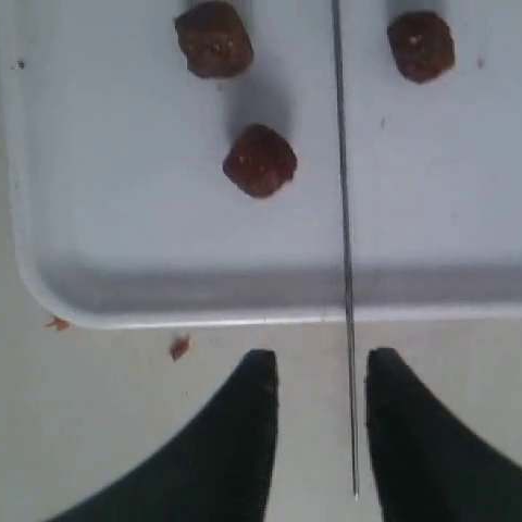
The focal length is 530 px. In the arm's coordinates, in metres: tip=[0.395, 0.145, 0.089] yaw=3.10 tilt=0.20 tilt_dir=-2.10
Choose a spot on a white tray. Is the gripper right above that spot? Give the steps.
White tray: at (497, 206)
Spot straight below the gripper: (293, 274)
Error right in the picture ≈ 0.088 m
Error up in the picture ≈ 0.030 m
Picture right, in the arm's axes = (cos(yaw), sin(yaw)) = (cos(3.10), sin(3.10)) = (-0.999, 0.042)
Picture up, in the arm's axes = (-sin(yaw), cos(yaw)) = (-0.042, -0.999)
Move = error right × picture right + error up × picture up = 0.088 × (-0.999, 0.042) + 0.030 × (-0.042, -0.999) = (-0.089, -0.026) m
Target = tip + move = (0.395, 0.145) + (-0.089, -0.026) = (0.306, 0.119) m
Length of the move = √((-0.089)² + (-0.026)²) = 0.093 m
Lined up (within 0.02 m)? 0.093 ≥ 0.02, so no
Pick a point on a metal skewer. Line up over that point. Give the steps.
Metal skewer: at (337, 54)
Spot straight below the gripper: (293, 274)
Error right in the picture ≈ 0.016 m
Error up in the picture ≈ 0.089 m
Picture right, in the arm's axes = (cos(yaw), sin(yaw)) = (cos(3.10), sin(3.10)) = (-0.999, 0.042)
Picture up, in the arm's axes = (-sin(yaw), cos(yaw)) = (-0.042, -0.999)
Move = error right × picture right + error up × picture up = 0.016 × (-0.999, 0.042) + 0.089 × (-0.042, -0.999) = (-0.020, -0.088) m
Target = tip + move = (0.395, 0.145) + (-0.020, -0.088) = (0.375, 0.057) m
Length of the move = √((-0.020)² + (-0.088)²) = 0.090 m
Already lined up (within 0.02 m)? 0.090 ≥ 0.02, so no
